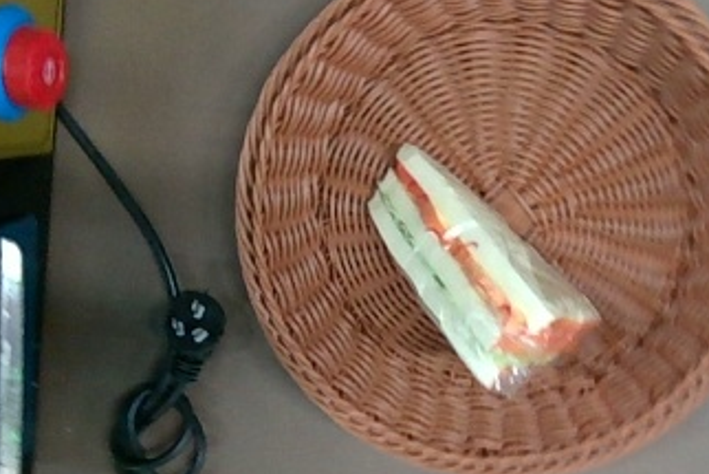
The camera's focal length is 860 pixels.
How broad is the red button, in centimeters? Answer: 3.3 cm
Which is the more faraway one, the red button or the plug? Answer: The plug
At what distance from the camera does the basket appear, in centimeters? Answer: 45.4 cm
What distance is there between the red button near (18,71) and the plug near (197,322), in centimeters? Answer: 16.5 cm
